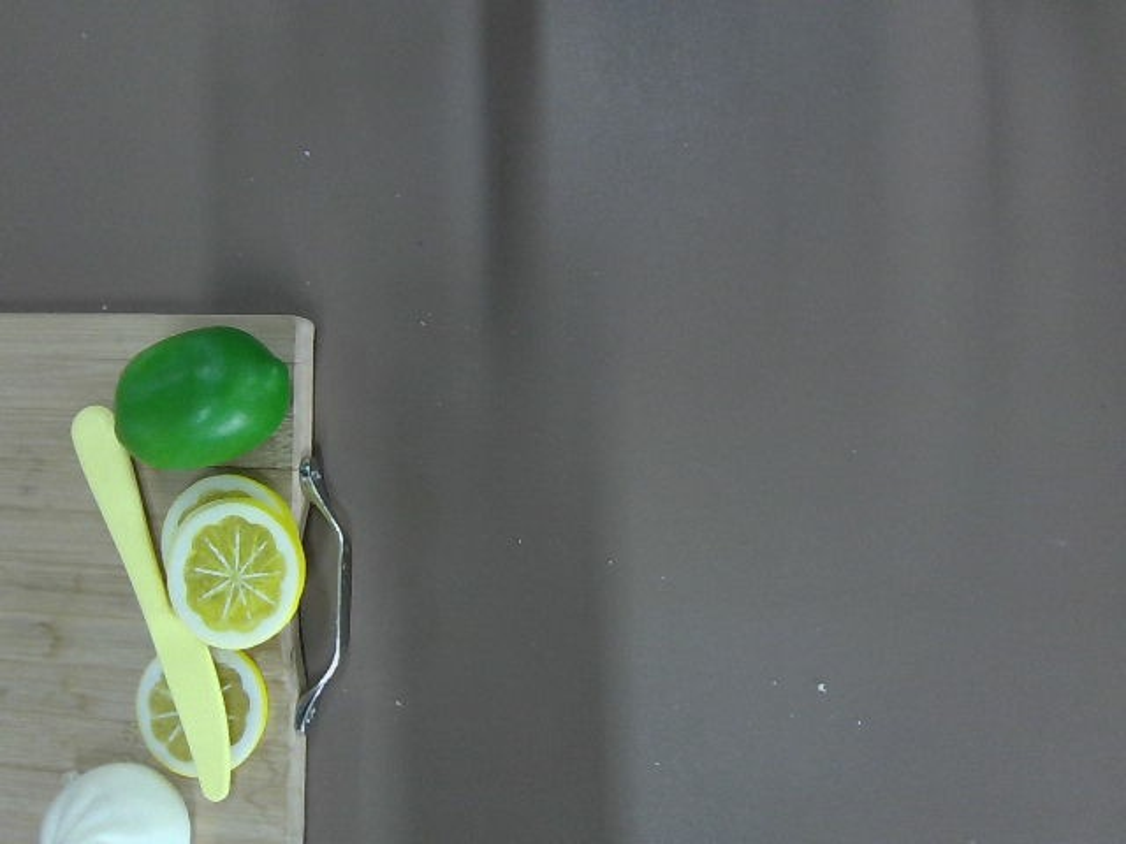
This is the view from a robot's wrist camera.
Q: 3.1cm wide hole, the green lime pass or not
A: No.
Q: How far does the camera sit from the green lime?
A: 29.8cm.
